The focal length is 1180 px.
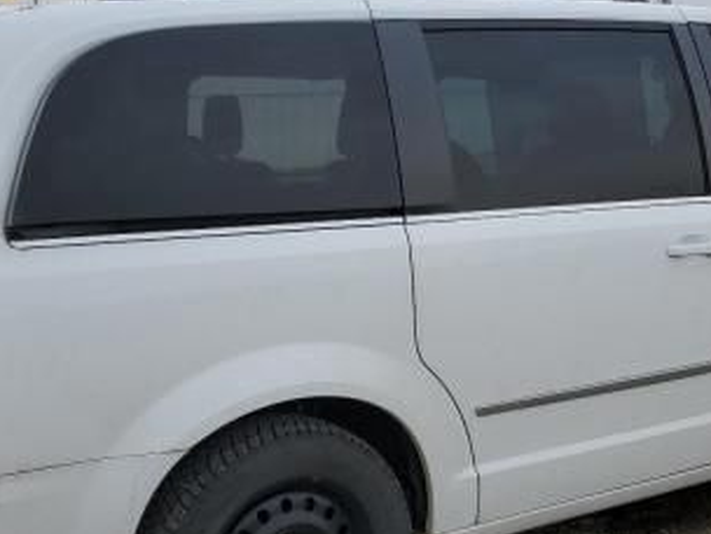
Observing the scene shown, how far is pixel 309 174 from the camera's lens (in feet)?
9.94

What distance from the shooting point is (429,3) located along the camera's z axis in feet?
11.0

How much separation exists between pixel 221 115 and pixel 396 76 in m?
0.52

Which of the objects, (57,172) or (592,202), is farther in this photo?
(592,202)

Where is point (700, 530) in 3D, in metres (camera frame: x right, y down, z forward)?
(1.23, 0.94, 4.13)

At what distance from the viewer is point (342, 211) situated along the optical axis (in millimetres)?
3043

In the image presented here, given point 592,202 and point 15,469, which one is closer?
point 15,469

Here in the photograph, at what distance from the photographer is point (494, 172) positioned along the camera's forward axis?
3.30m

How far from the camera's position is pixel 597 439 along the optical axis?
348cm

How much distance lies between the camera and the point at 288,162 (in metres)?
3.01

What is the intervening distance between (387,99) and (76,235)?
930 mm

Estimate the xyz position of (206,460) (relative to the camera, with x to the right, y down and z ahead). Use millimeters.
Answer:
(-358, 466, 2842)

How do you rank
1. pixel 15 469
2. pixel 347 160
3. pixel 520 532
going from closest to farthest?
pixel 15 469 < pixel 347 160 < pixel 520 532

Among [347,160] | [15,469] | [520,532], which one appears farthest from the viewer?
[520,532]

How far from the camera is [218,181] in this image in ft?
9.48

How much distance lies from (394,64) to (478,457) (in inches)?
43.3

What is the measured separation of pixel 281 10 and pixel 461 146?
60 centimetres

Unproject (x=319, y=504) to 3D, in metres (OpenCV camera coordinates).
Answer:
(-0.09, 0.62, 3.04)

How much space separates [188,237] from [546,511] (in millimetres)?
1398

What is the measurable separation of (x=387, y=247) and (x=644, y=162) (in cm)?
100

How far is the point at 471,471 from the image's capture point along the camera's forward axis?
3254mm

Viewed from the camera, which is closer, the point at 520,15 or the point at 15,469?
the point at 15,469

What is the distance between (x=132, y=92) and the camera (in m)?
2.83
